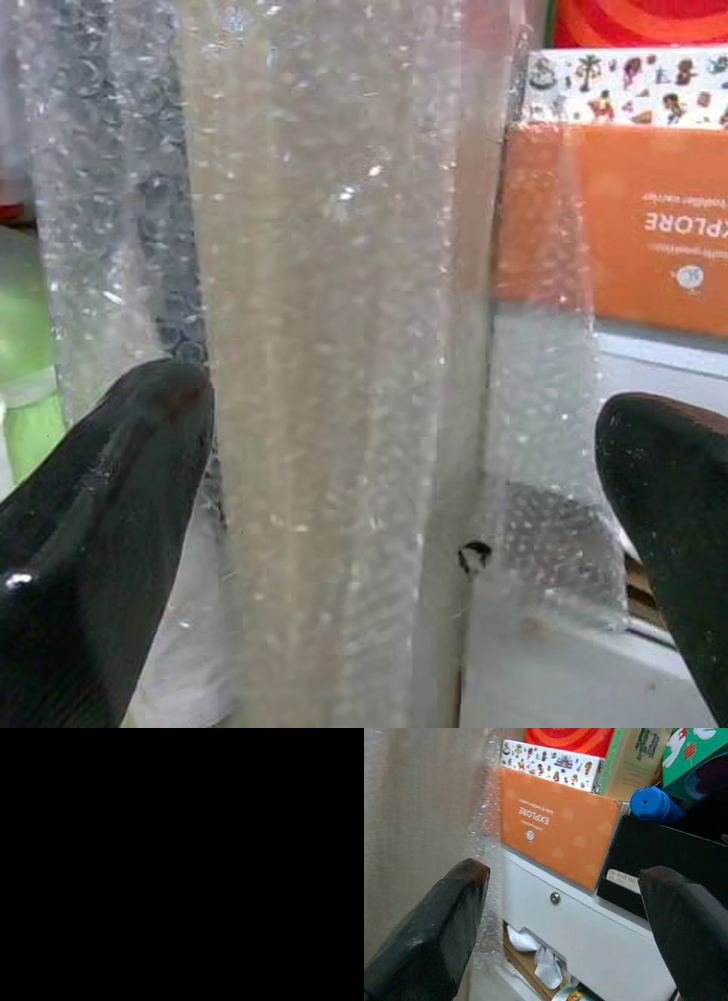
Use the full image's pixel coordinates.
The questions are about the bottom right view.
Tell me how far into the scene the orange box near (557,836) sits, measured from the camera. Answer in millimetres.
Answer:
375 millimetres.
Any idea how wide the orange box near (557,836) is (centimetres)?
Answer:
13.6 centimetres.
